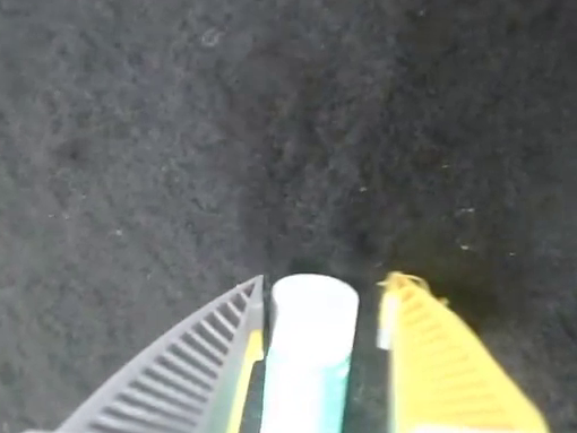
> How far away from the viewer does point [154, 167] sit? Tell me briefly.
The depth of point [154, 167] is 16.3 cm.
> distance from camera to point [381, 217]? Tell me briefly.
Looking through the camera, point [381, 217] is about 14.7 cm away.
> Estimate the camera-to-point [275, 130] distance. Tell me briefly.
From where the picture was taken, point [275, 130] is about 14.8 cm away.
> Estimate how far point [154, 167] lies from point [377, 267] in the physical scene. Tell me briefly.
A string stretched from point [377, 267] to point [154, 167] would measure 7.6 cm.
